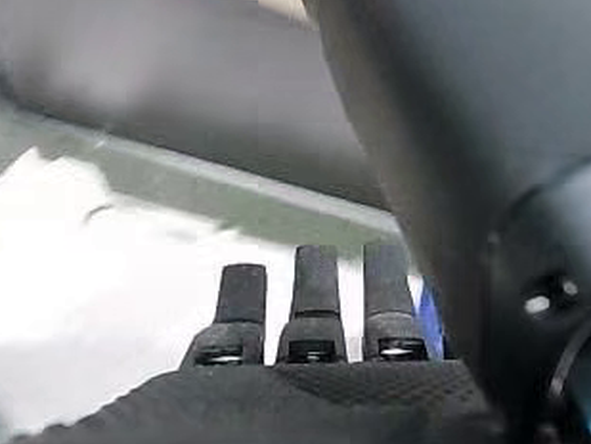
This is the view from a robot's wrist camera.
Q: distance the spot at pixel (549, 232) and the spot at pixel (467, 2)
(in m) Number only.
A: 0.027
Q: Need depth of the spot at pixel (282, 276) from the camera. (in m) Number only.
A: 0.728
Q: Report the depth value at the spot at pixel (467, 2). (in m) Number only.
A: 0.059
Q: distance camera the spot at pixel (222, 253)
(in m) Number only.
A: 0.727
